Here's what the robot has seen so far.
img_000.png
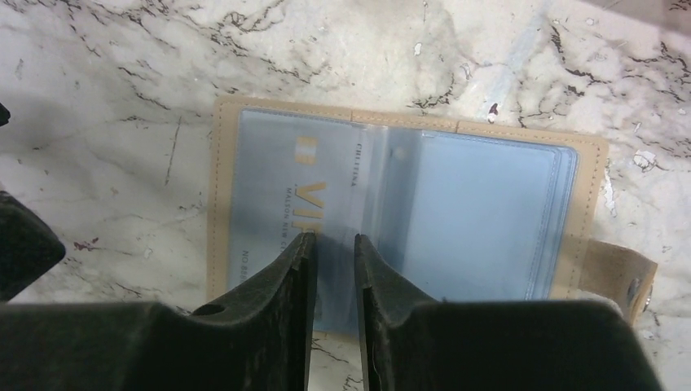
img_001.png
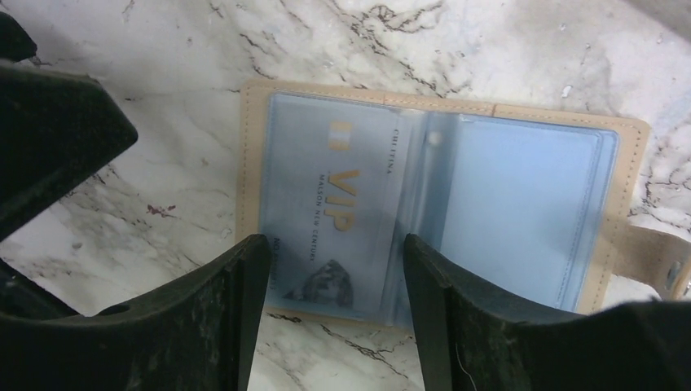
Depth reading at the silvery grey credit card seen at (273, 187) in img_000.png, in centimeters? Approximately 15.6 cm.
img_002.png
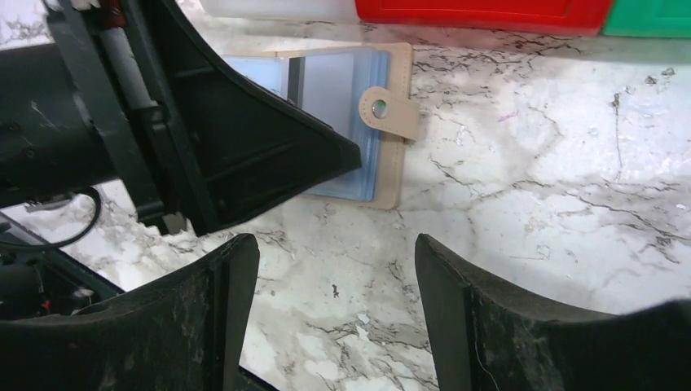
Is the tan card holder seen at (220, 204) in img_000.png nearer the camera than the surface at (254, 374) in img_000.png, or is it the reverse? The surface at (254, 374) in img_000.png, it seems.
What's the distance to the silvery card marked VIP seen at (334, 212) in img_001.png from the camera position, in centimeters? Roughly 15.5 cm from the viewpoint.
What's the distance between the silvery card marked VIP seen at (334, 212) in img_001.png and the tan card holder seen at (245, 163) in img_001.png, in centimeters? 4.5 cm
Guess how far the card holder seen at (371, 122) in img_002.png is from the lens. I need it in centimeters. 20.5 cm from the camera.
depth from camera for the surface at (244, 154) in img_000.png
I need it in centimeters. It's 15.6 cm away.
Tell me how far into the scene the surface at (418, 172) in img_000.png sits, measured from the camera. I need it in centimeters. Its depth is about 14.7 cm.
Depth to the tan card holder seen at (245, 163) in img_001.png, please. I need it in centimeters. Maybe 15.5 cm.
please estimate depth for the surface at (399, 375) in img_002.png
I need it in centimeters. I'd estimate 22.7 cm.
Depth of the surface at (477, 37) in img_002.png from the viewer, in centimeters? 20.3 cm.
